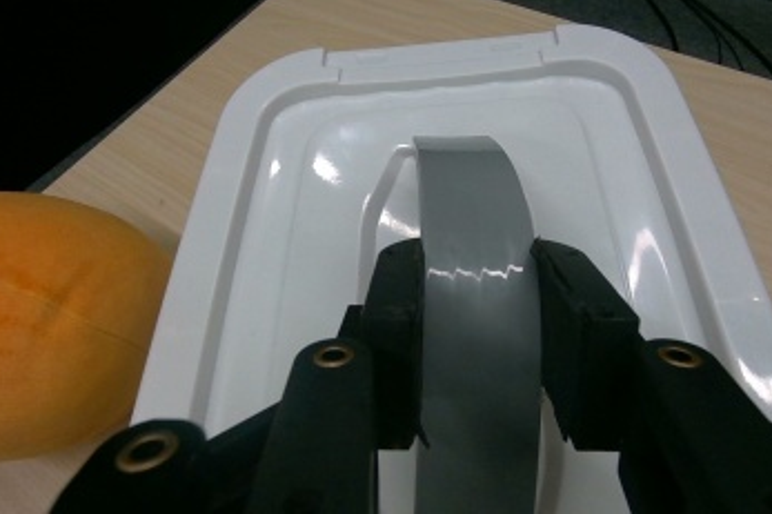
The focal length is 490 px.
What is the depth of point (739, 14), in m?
1.33
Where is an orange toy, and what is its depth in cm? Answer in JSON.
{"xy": [67, 270], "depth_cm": 20.8}
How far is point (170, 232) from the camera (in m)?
0.32
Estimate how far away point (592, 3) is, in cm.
139.9
